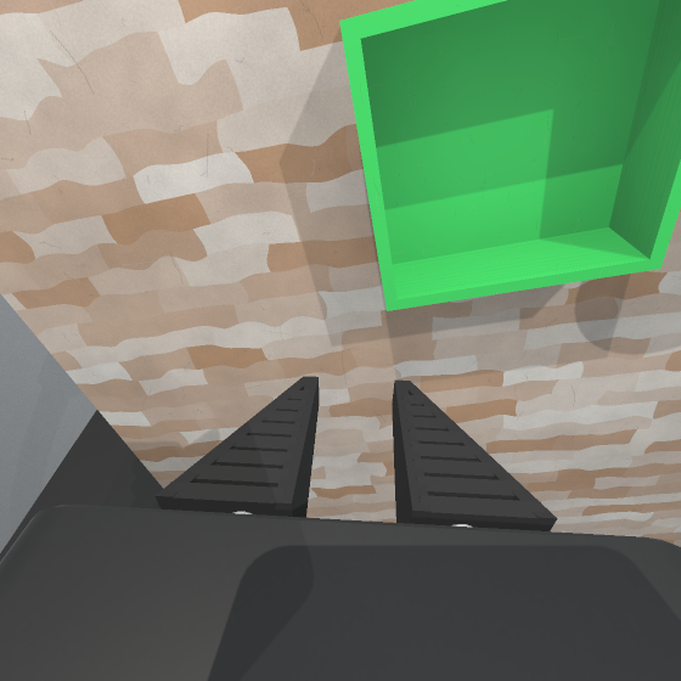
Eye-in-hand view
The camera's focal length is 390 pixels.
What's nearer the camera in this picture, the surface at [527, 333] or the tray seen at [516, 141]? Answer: the tray seen at [516, 141]
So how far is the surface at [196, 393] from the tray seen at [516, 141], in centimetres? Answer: roughly 23.0cm
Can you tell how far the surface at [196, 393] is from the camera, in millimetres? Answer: roughly 264mm
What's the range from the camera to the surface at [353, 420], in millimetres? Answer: roughly 277mm
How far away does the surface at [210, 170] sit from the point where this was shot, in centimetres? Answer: roughly 17.4cm
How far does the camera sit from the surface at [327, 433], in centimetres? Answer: roughly 28.8cm
